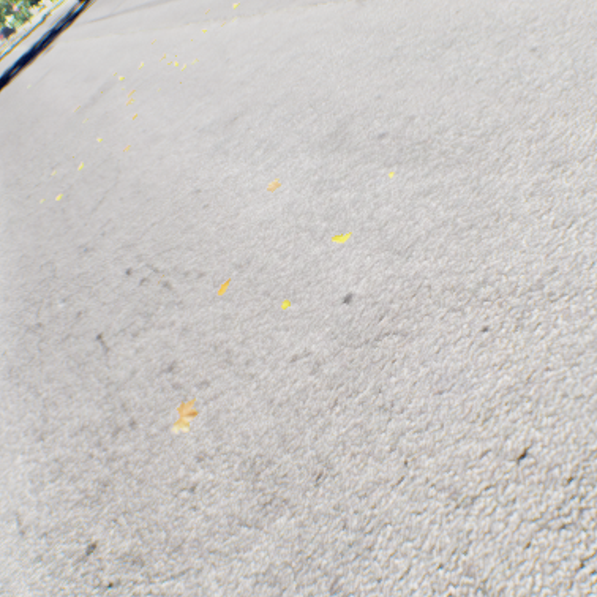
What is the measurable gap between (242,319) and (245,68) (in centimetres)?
275

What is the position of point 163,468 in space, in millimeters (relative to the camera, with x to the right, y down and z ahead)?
(-479, 609, 1941)

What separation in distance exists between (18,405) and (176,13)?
6899 millimetres

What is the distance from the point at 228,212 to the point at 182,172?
0.95 m

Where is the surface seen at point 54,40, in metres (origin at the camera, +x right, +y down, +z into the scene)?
(-9.68, -10.40, 20.52)

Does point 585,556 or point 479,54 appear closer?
point 585,556

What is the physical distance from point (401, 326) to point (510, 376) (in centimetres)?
41

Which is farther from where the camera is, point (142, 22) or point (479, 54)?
point (142, 22)

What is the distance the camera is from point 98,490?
209 centimetres

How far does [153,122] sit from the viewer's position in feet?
15.5

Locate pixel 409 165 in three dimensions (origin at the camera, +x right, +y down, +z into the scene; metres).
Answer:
(0.47, -0.56, 2.05)

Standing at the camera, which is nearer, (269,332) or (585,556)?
(585,556)

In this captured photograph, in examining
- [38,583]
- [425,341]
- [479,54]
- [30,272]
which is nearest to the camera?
[425,341]

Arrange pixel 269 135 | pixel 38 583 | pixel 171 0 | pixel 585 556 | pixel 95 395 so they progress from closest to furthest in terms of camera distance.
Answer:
pixel 585 556 < pixel 38 583 < pixel 95 395 < pixel 269 135 < pixel 171 0

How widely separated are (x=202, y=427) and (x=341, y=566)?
0.79 metres

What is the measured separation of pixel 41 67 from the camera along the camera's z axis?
52.5ft

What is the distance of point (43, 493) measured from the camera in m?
2.30

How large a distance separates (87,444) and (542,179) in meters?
2.11

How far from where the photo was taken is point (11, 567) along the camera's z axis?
215 cm

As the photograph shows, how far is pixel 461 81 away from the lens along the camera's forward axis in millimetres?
2154

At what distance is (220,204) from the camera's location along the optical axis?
2.89 meters

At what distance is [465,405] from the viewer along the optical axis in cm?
134

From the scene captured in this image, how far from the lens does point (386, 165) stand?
215cm
